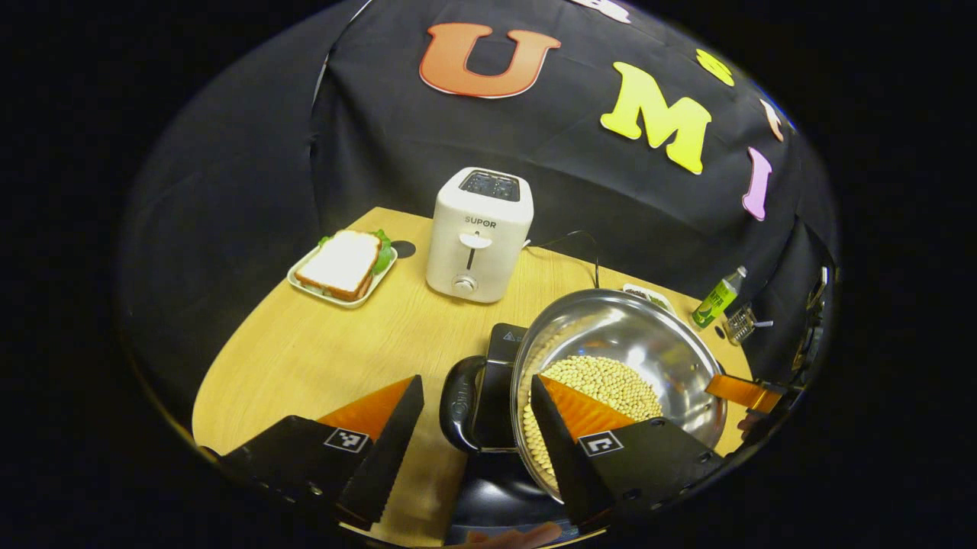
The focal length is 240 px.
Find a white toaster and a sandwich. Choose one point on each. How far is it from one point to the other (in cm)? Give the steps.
White toaster: at (483, 207), depth ≈ 24.6 cm
Sandwich: at (333, 273), depth ≈ 26.3 cm
Difference across the image ≈ 20.2 cm
Depth difference = 26.3 - 24.6 = 1.7 cm
Distance = sqrt(difference across the image^2 + depth difference^2) = sqrt(20.2^2 + 1.7^2) = 20.3 cm
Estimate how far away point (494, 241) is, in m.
0.265
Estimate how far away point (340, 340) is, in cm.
22.9
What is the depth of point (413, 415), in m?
0.116
